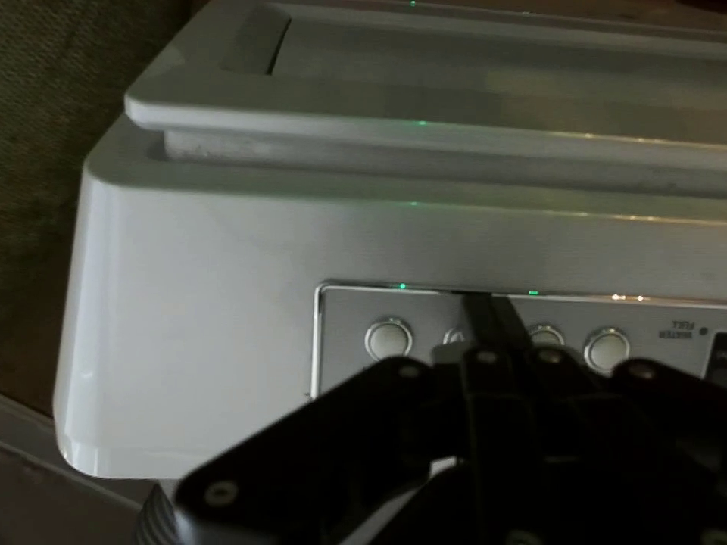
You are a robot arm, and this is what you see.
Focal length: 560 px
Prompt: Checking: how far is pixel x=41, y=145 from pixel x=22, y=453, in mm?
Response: The distance is about 1150 millimeters.

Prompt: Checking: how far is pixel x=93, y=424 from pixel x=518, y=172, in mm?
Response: The distance is about 158 millimeters.

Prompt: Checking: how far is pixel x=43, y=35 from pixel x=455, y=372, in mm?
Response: The distance is about 268 millimeters.

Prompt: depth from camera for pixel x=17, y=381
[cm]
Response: It's 123.8 centimeters away.

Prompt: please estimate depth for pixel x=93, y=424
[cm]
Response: Somewhere near 18.3 centimeters.

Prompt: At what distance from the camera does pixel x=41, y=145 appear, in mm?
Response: Close to 314 millimeters.

